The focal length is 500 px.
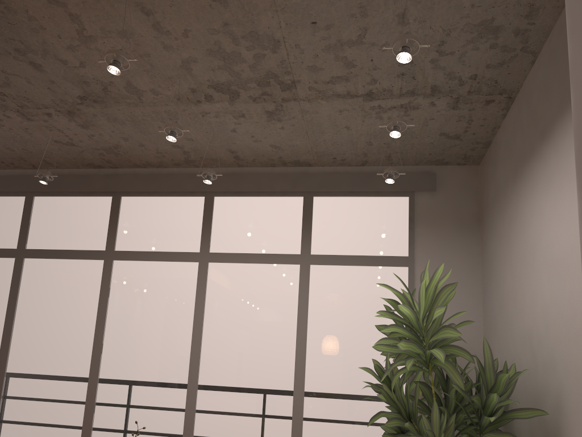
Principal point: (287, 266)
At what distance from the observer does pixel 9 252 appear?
17.6 ft

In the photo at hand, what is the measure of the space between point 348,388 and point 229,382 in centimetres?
112

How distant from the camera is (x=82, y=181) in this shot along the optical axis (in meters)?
5.36

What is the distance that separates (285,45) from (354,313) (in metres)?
2.45

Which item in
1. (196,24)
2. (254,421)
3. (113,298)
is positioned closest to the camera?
(196,24)

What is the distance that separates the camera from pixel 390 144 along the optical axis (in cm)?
445

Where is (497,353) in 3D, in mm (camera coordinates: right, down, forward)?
(1656, 680, 3953)

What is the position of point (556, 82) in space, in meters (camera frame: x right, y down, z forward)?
(1.51, -1.03, 2.81)

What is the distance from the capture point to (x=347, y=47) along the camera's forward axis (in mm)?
3153

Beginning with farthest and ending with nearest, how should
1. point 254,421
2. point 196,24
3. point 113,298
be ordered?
point 113,298
point 254,421
point 196,24

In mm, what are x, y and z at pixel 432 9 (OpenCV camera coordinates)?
(809, -1429, 2788)

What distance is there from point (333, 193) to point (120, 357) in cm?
264

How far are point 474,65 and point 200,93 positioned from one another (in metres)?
1.94

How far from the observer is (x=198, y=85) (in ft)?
12.1

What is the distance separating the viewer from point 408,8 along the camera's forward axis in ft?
9.16

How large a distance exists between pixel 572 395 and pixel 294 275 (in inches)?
108

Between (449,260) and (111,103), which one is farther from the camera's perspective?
(449,260)

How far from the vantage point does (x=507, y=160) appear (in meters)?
3.80

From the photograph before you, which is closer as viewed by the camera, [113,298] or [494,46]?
[494,46]

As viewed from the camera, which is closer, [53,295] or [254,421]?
[254,421]

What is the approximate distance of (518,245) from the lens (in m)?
3.47

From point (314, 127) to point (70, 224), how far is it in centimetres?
286

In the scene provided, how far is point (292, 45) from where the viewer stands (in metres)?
3.17
